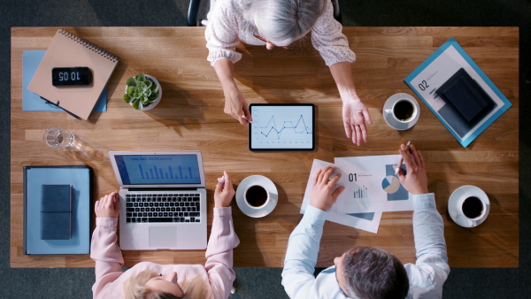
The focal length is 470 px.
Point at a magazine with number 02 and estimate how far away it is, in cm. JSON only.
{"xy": [457, 92], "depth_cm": 168.8}
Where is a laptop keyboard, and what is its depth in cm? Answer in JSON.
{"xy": [163, 208], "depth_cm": 170.1}
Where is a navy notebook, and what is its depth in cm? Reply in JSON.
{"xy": [61, 205], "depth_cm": 169.9}
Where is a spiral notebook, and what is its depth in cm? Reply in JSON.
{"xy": [73, 58], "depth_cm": 170.1}
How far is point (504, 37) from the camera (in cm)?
170.1
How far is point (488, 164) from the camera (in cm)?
170.8
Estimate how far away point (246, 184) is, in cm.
170.8
